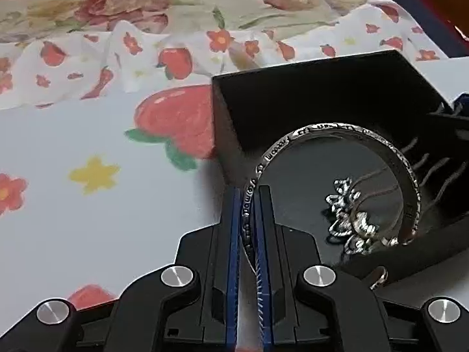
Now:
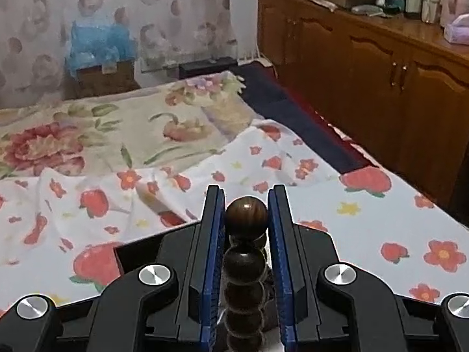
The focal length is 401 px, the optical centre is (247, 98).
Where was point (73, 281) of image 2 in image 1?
[133, 138]
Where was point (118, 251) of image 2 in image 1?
[221, 83]
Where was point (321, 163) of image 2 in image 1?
[442, 57]
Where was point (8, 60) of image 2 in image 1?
out of view
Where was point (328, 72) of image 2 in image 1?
out of view
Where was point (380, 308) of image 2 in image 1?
on the gripper
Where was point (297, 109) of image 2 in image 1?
out of view
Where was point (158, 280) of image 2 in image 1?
on the gripper
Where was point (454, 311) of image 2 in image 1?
on the gripper
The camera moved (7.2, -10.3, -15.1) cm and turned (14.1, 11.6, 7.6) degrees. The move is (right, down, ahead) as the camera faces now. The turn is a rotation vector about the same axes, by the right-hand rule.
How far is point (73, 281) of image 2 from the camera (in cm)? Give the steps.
Match in image 1: (133, 138)
Lens distortion: too large to triangulate
Depth by eye ≈ 38.4 cm
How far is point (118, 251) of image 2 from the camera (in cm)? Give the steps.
Match in image 1: (221, 83)
Lens distortion: too large to triangulate
Depth by eye ≈ 36.8 cm
